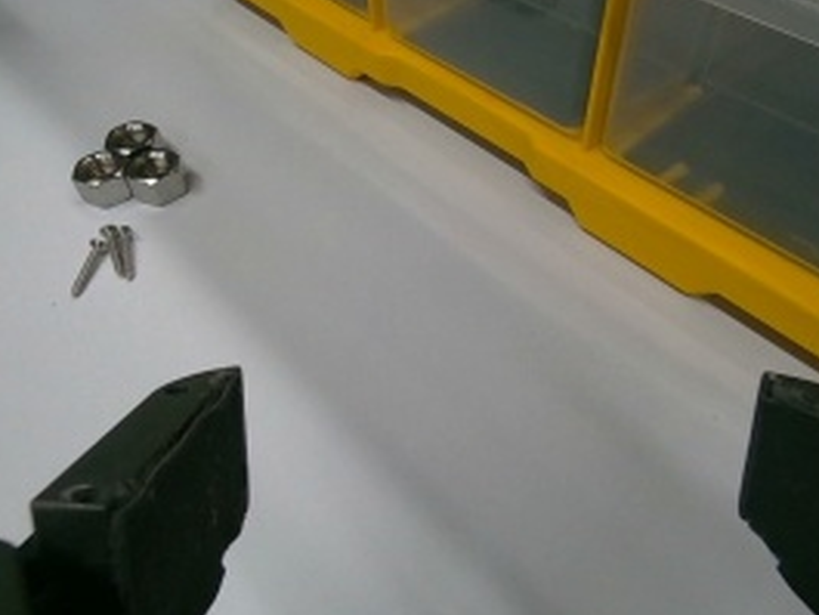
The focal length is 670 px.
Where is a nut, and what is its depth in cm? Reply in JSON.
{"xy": [152, 171], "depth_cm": 26.2}
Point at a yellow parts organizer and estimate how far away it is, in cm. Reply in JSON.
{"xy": [805, 140], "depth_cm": 18.7}
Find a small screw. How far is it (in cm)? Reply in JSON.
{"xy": [100, 248], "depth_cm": 25.4}
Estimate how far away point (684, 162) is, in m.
0.220
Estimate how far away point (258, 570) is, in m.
0.179
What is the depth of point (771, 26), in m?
0.162
